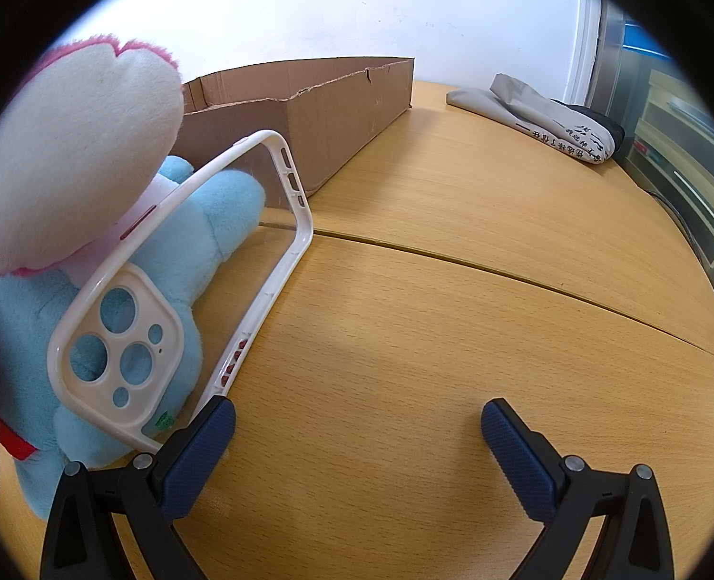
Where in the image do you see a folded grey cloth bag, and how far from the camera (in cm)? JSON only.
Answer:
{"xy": [541, 112], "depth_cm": 37.7}

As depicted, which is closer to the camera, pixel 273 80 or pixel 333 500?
pixel 333 500

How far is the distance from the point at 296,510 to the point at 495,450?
7.7 centimetres

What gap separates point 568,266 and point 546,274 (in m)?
0.029

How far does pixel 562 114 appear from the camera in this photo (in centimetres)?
38.1

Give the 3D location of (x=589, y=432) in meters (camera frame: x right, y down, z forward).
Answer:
(0.113, 0.066, 0.095)

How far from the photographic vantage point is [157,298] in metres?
0.078

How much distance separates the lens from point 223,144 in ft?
0.550

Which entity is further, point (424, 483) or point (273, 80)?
point (273, 80)

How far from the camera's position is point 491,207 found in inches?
8.20

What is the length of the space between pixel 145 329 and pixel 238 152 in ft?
0.244

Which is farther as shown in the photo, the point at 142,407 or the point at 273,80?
the point at 273,80

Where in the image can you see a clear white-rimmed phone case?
(188, 293)

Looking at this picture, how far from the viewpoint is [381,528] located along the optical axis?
7.9cm

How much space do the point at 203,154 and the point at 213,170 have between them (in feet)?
0.396

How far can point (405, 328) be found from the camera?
5.37 inches

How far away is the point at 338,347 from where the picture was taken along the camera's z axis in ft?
0.425

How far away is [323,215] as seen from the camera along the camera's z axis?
0.638 feet

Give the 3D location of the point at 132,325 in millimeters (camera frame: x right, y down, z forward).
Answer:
(-69, 9, 70)

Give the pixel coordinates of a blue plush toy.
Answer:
(164, 289)
